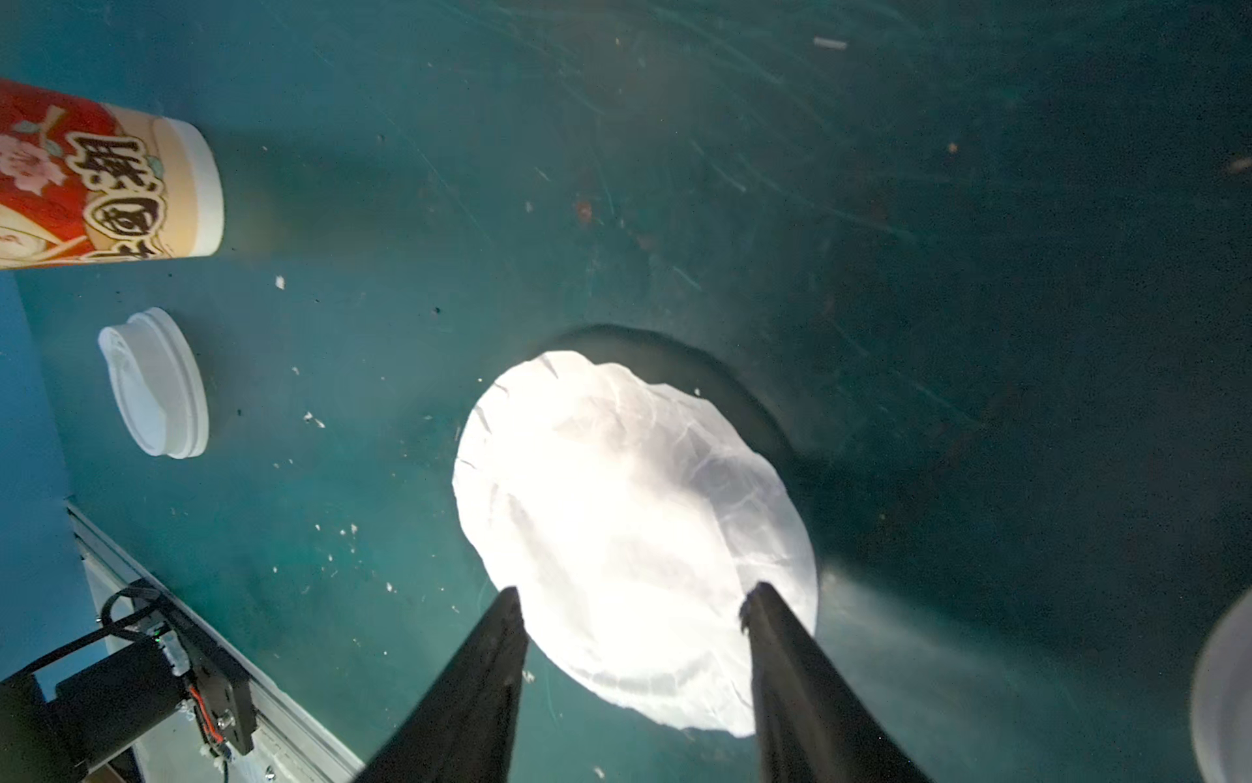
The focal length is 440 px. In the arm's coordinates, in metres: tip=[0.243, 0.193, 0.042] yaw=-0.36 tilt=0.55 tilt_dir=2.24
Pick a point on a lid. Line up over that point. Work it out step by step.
Lid: at (155, 383)
Where the gripper would land: (677, 556)
Gap right in the picture ≈ -0.312 m
Gap up in the picture ≈ 0.016 m
Picture right, in the arm's axes = (cos(yaw), sin(yaw)) = (cos(-0.36), sin(-0.36)) = (0.936, -0.352)
Picture up, in the arm's axes = (-sin(yaw), cos(yaw)) = (0.352, 0.936)
Move = gap right * picture right + gap up * picture up = -0.312 * (0.936, -0.352) + 0.016 * (0.352, 0.936) = (-0.286, 0.125) m
Goal = tip + move = (0.243, 0.193) + (-0.286, 0.125) = (-0.043, 0.318) m
Length of the move = sqrt((-0.286)^2 + 0.125^2) = 0.312 m
Lined up to begin with (within 0.02 m)? 0.312 >= 0.02, so no
